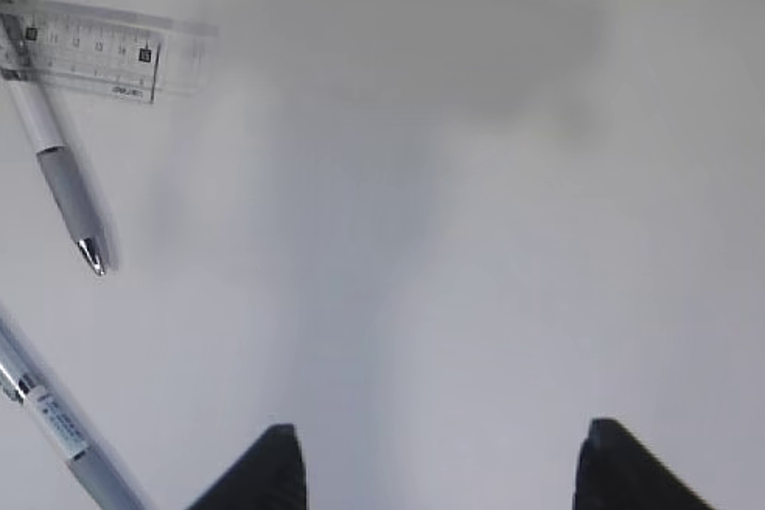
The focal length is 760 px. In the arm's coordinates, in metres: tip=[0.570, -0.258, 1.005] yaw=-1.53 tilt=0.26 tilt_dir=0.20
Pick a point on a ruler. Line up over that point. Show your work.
Ruler: at (90, 48)
Going straight down, the gripper lands at: (448, 260)
Gap right in the image ≈ -0.145 m
Gap up in the image ≈ 0.087 m
Image right, in the arm's axes = (cos(yaw), sin(yaw)) = (cos(-1.53), sin(-1.53)) = (0.041, -0.999)
Image up, in the arm's axes = (-sin(yaw), cos(yaw)) = (0.999, 0.041)
Move = gap right × image right + gap up × image up = -0.145 × (0.041, -0.999) + 0.087 × (0.999, 0.041) = (0.081, 0.148) m
Target = tip + move = (0.570, -0.258) + (0.081, 0.148) = (0.651, -0.110) m
Length of the move = √(0.081² + 0.148²) = 0.169 m
Lined up to begin with (within 0.02 m)? 0.169 ≥ 0.02, so no
